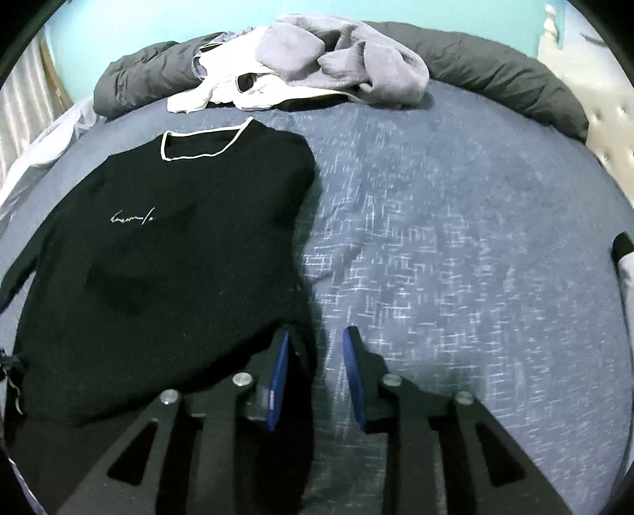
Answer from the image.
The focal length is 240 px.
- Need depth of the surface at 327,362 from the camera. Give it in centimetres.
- 14.3 cm
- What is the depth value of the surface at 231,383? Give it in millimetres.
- 76 mm
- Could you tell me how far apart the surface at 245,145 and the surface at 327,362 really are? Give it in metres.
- 0.247 m
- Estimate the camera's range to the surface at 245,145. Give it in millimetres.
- 250 mm
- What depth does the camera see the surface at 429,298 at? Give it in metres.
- 0.158 m
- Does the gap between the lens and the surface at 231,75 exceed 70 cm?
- no
